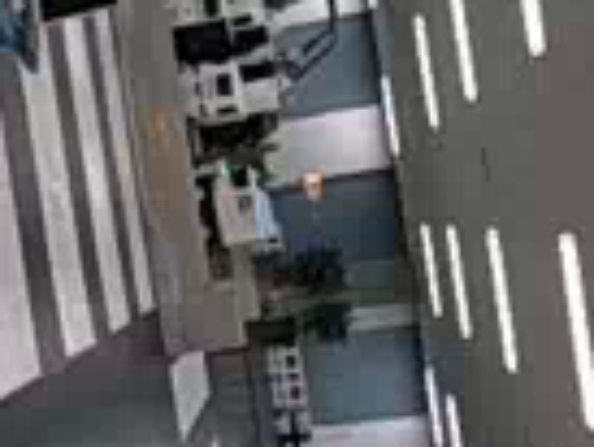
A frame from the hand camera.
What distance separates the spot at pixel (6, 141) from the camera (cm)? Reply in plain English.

The spot at pixel (6, 141) is at a depth of 357.6cm.

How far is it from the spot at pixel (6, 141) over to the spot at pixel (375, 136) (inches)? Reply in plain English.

Going straight from the spot at pixel (6, 141) to the spot at pixel (375, 136) covers 444.1in.

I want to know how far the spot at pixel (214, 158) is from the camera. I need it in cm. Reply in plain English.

Measured from the camera, the spot at pixel (214, 158) is 943.4cm away.

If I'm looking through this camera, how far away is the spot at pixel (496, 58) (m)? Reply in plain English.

The spot at pixel (496, 58) sits 7.703m from the camera.

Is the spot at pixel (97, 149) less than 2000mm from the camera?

No.

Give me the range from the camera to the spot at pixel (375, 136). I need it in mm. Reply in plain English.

From the viewpoint of this photo, the spot at pixel (375, 136) is 14602mm away.

